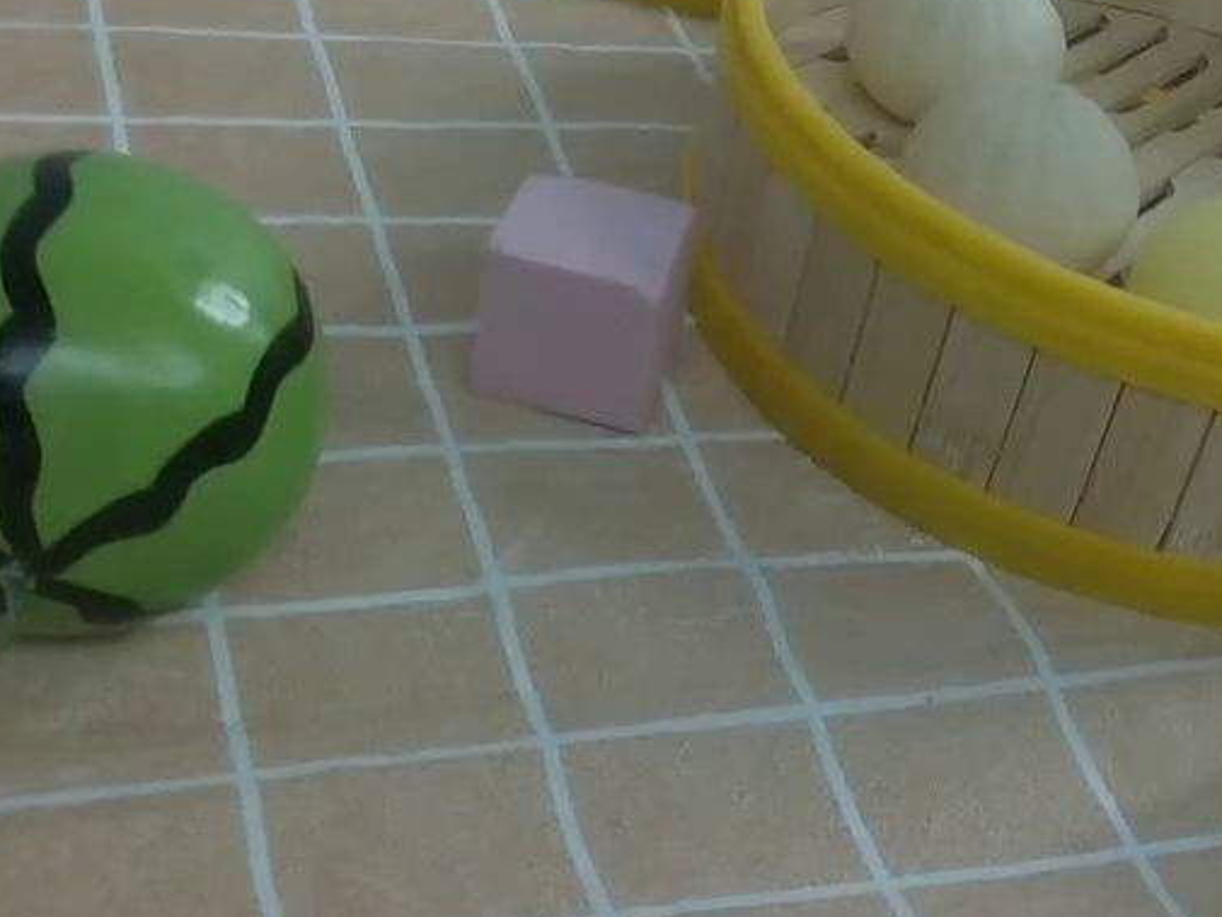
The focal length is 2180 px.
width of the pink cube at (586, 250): 4 centimetres
